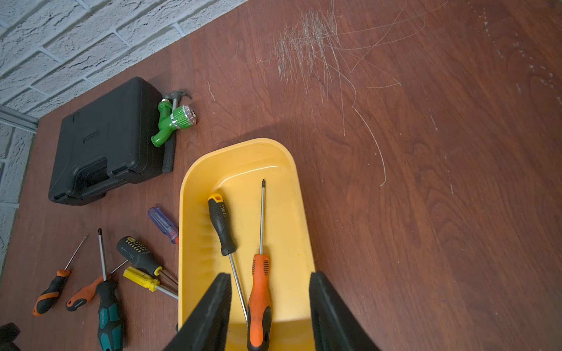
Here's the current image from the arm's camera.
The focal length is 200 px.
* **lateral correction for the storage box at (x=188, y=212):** left
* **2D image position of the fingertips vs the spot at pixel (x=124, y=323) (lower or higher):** higher
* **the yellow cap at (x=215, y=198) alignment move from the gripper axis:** 3 in to the left and 3 in down
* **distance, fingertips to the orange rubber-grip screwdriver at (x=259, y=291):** 7 in
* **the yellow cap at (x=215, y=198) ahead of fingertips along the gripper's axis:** 8 in
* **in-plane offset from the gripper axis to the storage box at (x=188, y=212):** 5 in to the left and 3 in down
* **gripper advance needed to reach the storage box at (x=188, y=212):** 6 in
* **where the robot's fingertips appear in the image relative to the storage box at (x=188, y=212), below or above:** below
